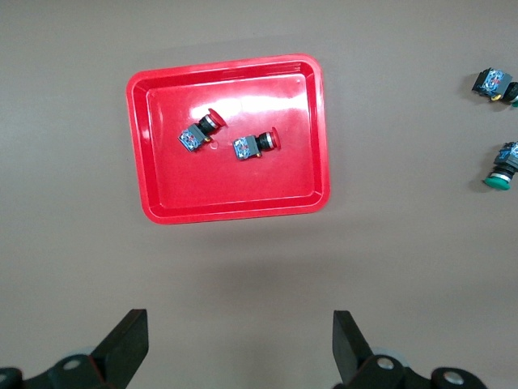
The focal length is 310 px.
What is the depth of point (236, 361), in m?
0.628
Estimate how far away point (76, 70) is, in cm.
55.3
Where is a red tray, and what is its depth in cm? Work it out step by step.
Pixel: (260, 95)
Edges: (135, 151), (324, 130)
Span in pixels = √((324 − 135)² + (151 − 130)²) = 190 px
True span ≈ 32.9 cm
Distance = focal length × true span ÷ span in pixels = 310 × 32.9 ÷ 190 = 53.7 cm
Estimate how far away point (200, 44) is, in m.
0.537
